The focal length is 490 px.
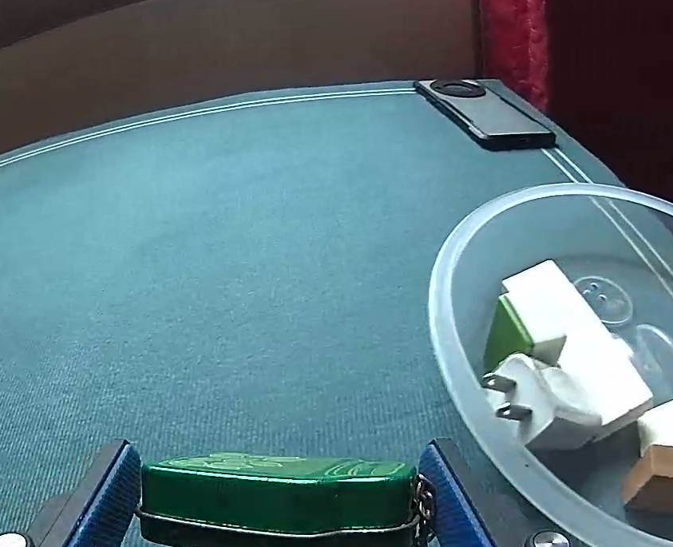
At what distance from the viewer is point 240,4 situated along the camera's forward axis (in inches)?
22.97

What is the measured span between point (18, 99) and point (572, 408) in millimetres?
775

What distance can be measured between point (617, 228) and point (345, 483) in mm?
269

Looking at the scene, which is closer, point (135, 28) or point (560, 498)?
point (560, 498)

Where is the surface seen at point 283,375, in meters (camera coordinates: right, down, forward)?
(-0.023, 0.045, 0.212)

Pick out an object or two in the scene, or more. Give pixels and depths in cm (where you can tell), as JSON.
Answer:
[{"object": "clear plastic bowl", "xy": [465, 249]}, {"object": "black phone", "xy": [488, 117], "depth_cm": 41.1}, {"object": "teal felt table", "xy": [201, 249], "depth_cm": 28.7}, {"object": "flat green metal tin", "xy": [279, 493], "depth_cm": 9.4}]

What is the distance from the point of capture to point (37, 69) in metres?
0.579

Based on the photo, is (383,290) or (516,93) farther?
(516,93)

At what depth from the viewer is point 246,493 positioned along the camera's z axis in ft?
0.313

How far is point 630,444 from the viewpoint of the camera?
172mm

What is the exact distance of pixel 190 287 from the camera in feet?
0.852

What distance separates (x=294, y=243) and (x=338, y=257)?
30mm

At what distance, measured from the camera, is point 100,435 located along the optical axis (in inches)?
7.40

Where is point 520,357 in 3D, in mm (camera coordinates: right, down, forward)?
(64, 28, 161)

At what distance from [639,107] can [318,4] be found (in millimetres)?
422

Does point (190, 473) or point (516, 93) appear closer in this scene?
point (190, 473)

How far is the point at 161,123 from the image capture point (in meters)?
0.467

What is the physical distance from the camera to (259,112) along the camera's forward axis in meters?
0.460
